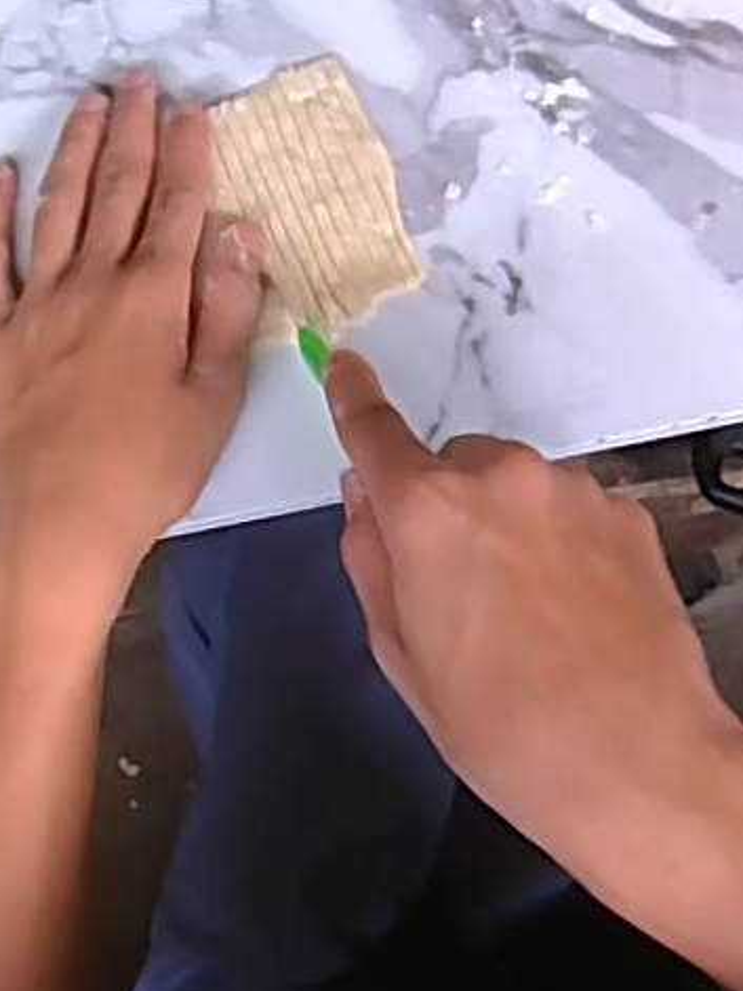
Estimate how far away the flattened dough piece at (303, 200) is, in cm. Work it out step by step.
Edge pixels: (267, 78), (354, 327)
Actual size ≈ 9.2 cm
Apparent size = √((354 - 267)² + (327 - 78)²) = 264 px
Focal length ≈ 1190 px
Depth = focal length · actual size / apparent size = 1190 · 9.2 / 264 = 41.5 cm
